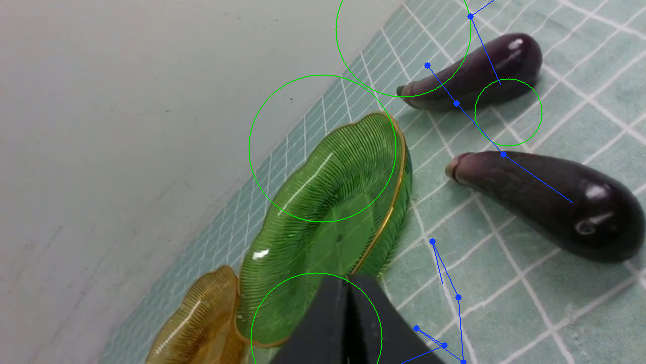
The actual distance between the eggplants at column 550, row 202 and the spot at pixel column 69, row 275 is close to 102 cm.
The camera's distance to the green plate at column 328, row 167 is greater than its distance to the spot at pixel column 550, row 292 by 28 cm.
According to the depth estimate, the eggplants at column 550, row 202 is 23 cm from the camera.
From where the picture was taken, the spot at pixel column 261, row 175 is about 82 cm away.
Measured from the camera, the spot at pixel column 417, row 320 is 32 cm away.
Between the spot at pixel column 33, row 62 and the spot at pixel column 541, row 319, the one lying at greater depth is the spot at pixel column 33, row 62.
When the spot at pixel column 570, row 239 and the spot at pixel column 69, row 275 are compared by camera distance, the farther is the spot at pixel column 69, row 275.
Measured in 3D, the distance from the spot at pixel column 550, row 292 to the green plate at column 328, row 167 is 32 cm.
